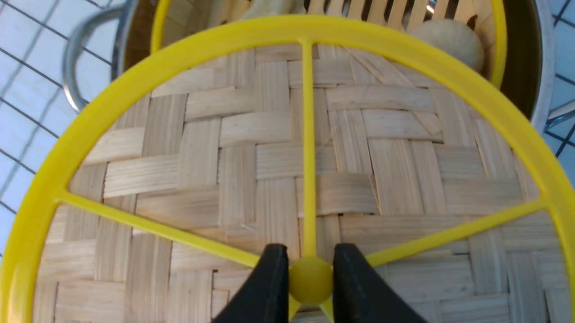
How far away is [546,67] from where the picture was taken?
8.95 inches

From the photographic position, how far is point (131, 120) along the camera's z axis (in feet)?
0.509

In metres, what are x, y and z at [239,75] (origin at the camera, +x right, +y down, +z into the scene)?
(-0.022, -0.036, 0.158)

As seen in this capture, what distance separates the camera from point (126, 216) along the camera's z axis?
144 mm

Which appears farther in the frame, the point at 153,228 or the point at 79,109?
the point at 79,109

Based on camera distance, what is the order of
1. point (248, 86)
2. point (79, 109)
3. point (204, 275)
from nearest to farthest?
point (204, 275)
point (248, 86)
point (79, 109)

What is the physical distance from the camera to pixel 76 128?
15.5 cm

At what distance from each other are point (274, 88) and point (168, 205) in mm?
58

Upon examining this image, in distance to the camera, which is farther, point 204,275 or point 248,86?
point 248,86

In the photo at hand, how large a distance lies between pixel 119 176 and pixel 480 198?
12.9 cm

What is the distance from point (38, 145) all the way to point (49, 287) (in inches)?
10.01

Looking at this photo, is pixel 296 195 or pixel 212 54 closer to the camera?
pixel 296 195

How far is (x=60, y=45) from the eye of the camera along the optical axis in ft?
1.143

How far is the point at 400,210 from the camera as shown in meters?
0.137

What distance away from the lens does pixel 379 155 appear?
0.144 metres

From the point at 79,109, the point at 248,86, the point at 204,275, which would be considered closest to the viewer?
the point at 204,275

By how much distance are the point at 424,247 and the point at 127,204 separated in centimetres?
10.3

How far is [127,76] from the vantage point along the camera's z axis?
159mm

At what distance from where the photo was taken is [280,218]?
13.4cm

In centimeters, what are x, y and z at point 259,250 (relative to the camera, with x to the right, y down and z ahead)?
(-1.2, 2.6, 13.1)

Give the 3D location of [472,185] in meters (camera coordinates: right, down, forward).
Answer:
(0.062, 0.006, 0.145)

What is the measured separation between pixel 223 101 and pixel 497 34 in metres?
0.181

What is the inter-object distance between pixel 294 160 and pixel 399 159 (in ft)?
0.121
